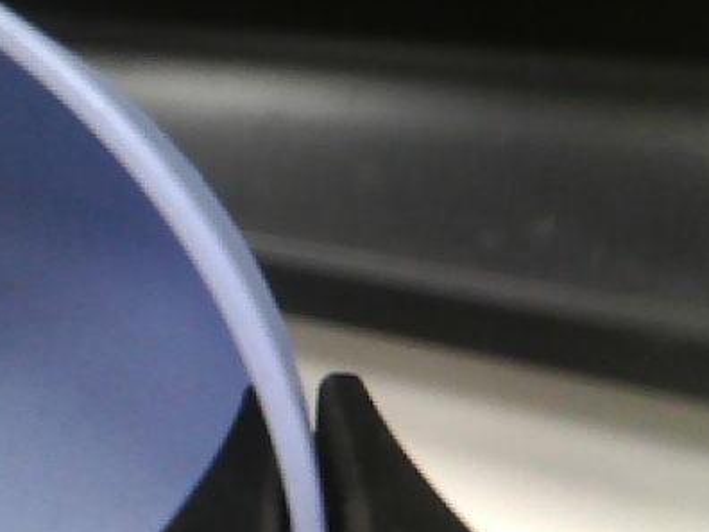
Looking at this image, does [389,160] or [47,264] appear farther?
[389,160]

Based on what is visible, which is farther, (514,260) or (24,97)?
(514,260)

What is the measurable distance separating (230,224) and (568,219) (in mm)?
220

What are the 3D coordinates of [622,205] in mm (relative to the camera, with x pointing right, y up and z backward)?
(90, 21, -301)

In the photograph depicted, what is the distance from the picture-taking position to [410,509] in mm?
83

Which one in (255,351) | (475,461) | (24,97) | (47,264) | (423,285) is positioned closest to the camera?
(255,351)

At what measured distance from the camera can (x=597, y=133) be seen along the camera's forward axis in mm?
311

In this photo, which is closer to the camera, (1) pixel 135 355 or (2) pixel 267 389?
(2) pixel 267 389

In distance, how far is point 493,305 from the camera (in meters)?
0.290

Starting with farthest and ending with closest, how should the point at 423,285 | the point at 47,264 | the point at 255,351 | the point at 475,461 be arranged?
the point at 475,461 → the point at 423,285 → the point at 47,264 → the point at 255,351

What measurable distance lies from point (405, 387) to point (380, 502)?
0.934ft

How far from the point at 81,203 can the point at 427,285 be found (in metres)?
0.177

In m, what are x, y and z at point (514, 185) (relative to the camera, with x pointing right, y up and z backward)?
(0.056, 0.028, -0.311)

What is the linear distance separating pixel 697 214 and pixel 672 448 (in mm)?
94

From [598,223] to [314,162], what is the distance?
0.343ft

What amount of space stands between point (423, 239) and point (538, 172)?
0.047m

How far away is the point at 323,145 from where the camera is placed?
1.089 ft

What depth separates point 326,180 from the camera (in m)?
0.325

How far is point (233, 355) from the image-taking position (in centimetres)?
13.2

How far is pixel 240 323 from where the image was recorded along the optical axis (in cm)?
8.8

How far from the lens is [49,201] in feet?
0.424

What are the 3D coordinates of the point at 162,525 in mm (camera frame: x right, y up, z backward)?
(-31, -41, -142)

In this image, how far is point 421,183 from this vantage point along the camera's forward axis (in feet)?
1.041
